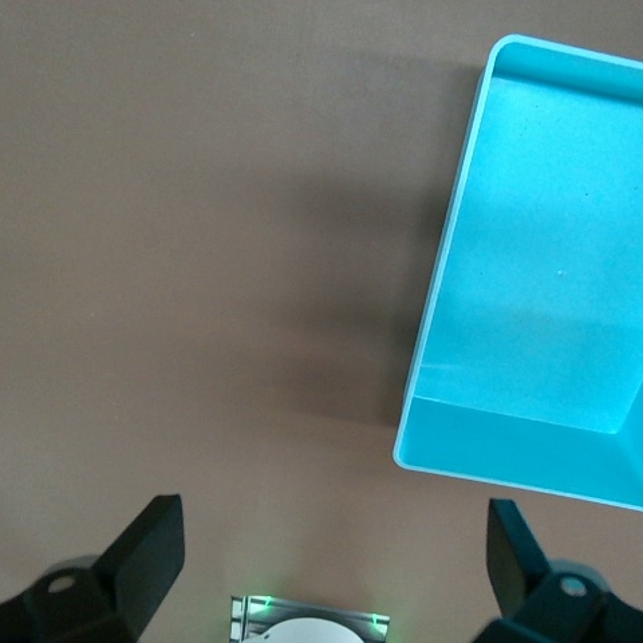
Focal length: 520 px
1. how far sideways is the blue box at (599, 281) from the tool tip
Right 21.6 centimetres.
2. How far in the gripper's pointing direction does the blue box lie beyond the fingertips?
30.9 centimetres.
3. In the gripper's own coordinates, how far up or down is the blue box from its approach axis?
Up 6.2 centimetres.
